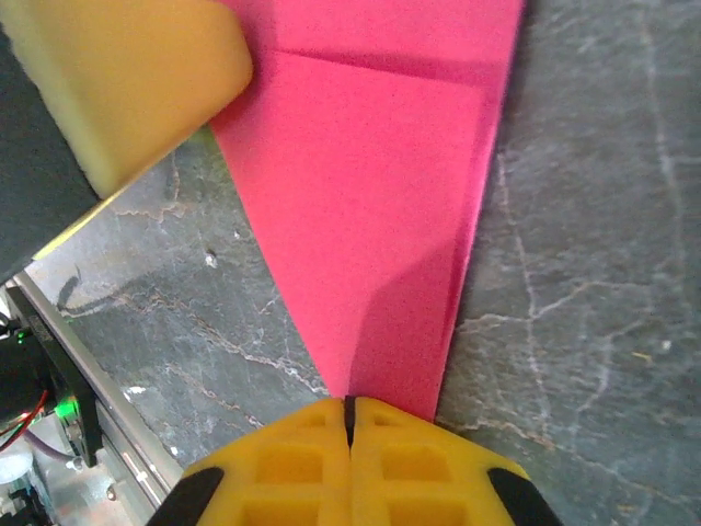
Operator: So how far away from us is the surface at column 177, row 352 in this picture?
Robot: 16.1cm
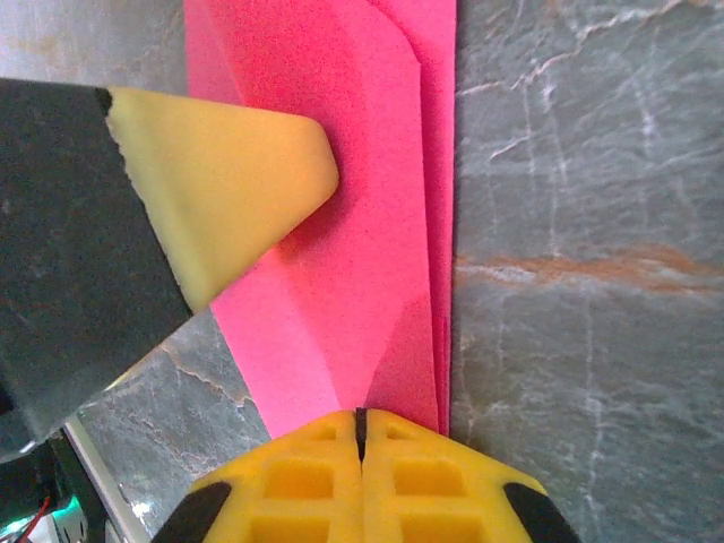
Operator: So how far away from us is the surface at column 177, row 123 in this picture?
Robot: 6.7cm
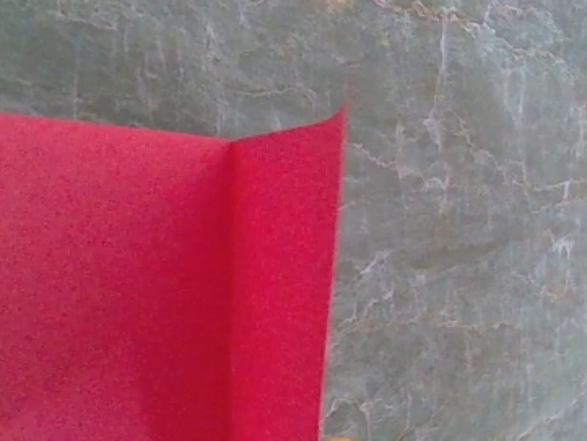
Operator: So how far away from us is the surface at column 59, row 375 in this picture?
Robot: 12.0cm
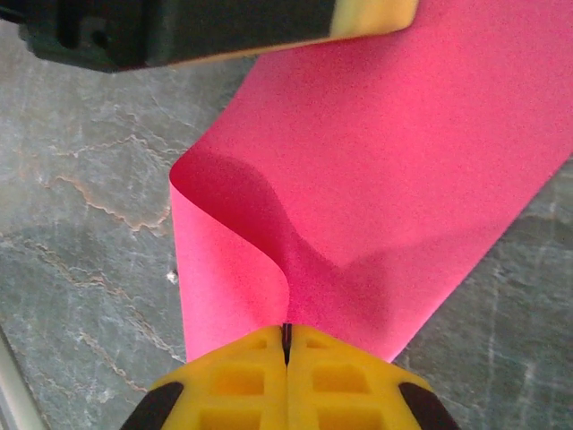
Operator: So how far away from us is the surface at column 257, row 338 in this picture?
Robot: 8.2cm
